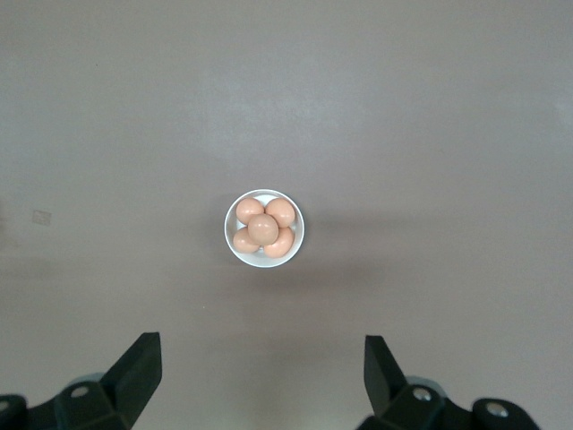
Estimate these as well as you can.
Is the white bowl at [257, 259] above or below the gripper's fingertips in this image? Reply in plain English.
The white bowl at [257, 259] appears above the gripper's fingertips in the image.
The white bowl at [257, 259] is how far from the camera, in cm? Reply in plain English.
Its depth is about 53.4 cm.
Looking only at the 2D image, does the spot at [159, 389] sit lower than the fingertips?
Yes.
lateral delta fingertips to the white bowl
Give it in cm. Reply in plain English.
3.4 cm to the left or so.
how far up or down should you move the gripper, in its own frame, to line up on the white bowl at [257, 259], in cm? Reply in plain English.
Move 4.9 cm down.
